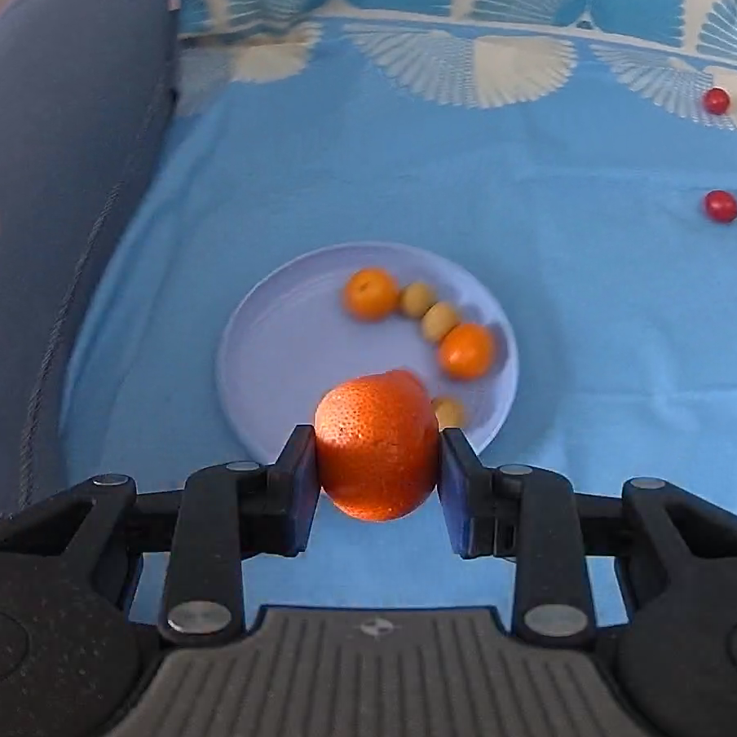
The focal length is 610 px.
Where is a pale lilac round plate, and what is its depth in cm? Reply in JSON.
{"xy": [268, 353], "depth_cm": 41.1}
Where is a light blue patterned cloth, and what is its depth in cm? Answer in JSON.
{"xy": [603, 280], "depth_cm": 46.2}
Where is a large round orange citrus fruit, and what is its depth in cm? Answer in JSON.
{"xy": [376, 450], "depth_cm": 12.9}
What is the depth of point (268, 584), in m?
0.327
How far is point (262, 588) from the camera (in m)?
0.326
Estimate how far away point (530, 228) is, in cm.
49.7
